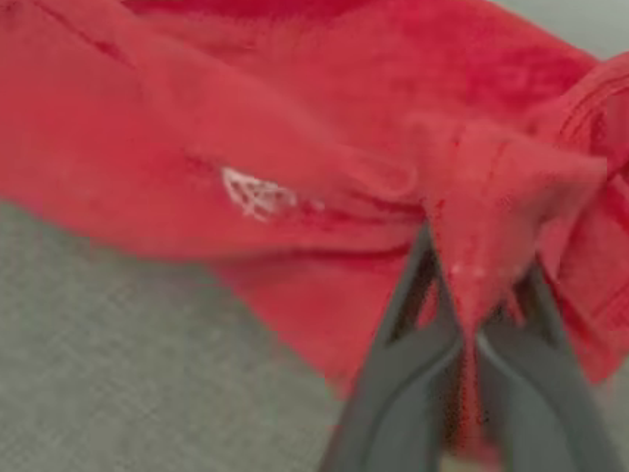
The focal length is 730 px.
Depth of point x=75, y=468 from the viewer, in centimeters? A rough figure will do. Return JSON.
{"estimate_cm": 20}
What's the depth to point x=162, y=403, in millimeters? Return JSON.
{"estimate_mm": 214}
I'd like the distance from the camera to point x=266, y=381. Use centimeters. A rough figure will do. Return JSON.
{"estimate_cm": 21}
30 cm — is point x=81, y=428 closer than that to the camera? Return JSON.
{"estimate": true}
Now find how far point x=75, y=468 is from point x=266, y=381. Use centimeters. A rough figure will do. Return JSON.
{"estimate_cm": 5}
